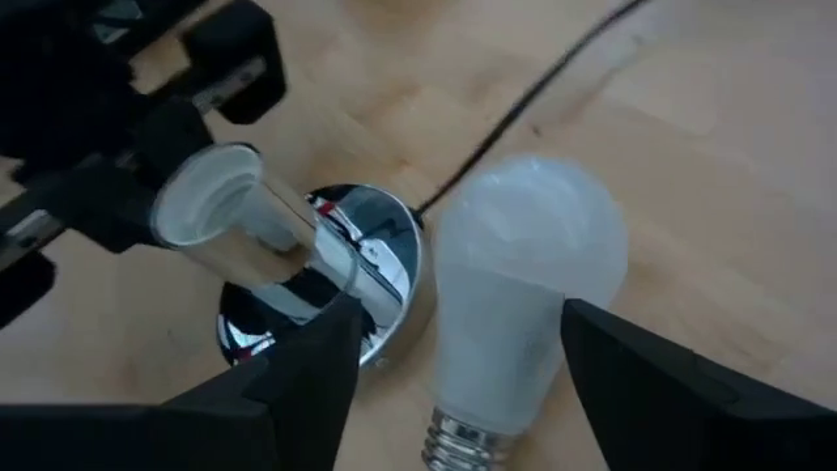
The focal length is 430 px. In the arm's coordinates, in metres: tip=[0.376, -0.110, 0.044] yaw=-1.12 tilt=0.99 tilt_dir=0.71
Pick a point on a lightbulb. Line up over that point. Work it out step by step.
Lightbulb: at (525, 281)
Spot straight below the gripper: (490, 346)
Offset right in the picture ≈ 0.014 m
Offset up in the picture ≈ 0.015 m
Picture right, in the arm's axes = (cos(yaw), sin(yaw)) = (cos(-1.12), sin(-1.12)) = (0.436, -0.900)
Picture up, in the arm's axes = (-sin(yaw), cos(yaw)) = (0.900, 0.436)
Move = offset right × picture right + offset up × picture up = 0.014 × (0.436, -0.900) + 0.015 × (0.900, 0.436) = (0.020, -0.006) m
Goal = tip + move = (0.376, -0.110) + (0.020, -0.006) = (0.396, -0.116) m
Distance to move = √(0.020² + (-0.006)²) = 0.021 m
Lined up before moving (within 0.02 m)? 0.021 ≥ 0.02, so no
